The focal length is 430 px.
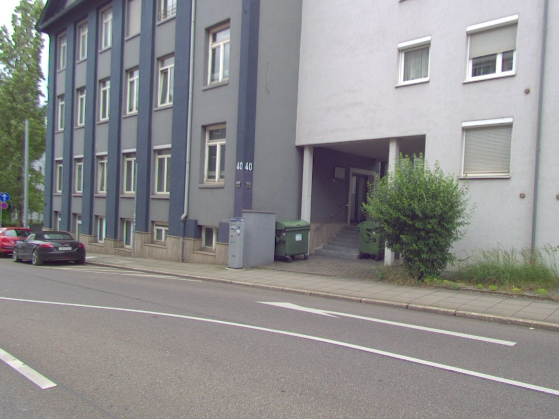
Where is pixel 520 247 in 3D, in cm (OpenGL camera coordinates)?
(644, -99, -1110)

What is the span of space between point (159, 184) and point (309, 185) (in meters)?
7.41

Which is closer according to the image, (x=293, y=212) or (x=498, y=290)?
(x=498, y=290)

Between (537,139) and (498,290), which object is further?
(537,139)

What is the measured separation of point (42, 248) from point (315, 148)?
11.3m

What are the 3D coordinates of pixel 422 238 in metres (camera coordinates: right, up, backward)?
(3.55, -0.69, -10.49)

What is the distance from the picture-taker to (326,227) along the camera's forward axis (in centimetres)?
1841

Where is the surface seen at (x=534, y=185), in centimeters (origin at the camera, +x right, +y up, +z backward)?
(669, 62, -1091)

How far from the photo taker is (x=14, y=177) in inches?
1488

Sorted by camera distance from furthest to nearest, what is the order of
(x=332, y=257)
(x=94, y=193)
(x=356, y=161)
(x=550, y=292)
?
(x=94, y=193) → (x=356, y=161) → (x=332, y=257) → (x=550, y=292)

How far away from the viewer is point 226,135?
16019 mm

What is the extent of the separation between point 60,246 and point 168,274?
19.2 feet

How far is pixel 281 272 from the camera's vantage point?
1363cm

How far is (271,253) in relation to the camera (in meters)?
15.3

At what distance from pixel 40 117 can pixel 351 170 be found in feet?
102

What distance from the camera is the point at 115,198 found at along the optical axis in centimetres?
2192

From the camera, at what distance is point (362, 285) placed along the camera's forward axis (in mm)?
10711

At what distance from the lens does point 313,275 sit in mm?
12647

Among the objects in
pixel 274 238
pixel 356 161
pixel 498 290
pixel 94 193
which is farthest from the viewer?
pixel 94 193

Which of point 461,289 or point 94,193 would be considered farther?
point 94,193

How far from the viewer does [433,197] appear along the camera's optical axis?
10221mm

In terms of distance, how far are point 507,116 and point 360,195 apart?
9.69 metres

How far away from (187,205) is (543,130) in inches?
499
